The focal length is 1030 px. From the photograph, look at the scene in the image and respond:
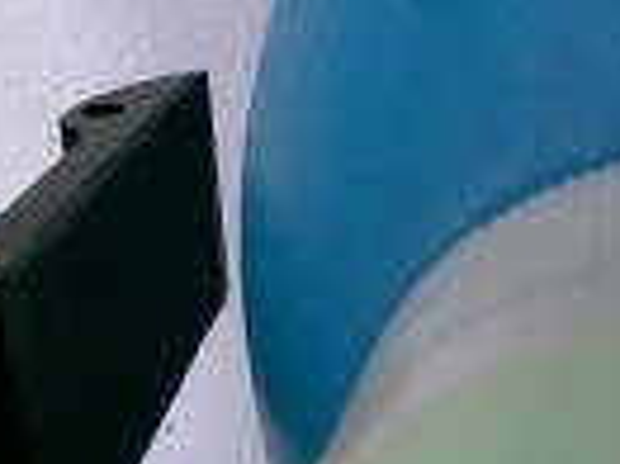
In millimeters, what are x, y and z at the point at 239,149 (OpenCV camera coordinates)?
(-17, -21, 264)

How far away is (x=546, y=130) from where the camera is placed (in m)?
0.081

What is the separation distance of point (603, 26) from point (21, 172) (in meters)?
0.223

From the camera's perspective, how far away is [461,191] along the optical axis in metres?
0.083

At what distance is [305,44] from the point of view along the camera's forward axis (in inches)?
3.70

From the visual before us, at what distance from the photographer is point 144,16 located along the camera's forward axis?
25.7 cm

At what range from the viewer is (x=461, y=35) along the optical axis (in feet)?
0.275

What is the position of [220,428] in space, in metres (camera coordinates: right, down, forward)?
(-0.022, 0.052, 0.296)

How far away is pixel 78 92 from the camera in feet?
0.883

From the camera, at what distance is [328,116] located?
9.1 cm

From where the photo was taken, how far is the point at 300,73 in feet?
0.310

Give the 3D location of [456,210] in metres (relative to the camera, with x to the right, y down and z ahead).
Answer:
(0.012, -0.002, 0.083)

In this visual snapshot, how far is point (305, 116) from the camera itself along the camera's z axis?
0.093 meters

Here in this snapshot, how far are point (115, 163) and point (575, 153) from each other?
49 mm
